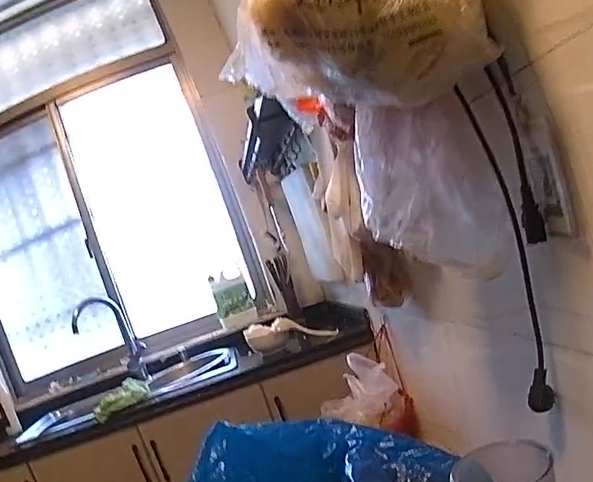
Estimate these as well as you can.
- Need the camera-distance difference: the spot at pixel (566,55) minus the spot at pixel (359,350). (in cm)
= -97
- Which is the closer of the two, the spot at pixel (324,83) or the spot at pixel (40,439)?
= spot at pixel (324,83)
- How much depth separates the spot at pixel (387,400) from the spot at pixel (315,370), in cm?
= 22
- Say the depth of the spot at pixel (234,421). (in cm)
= 130
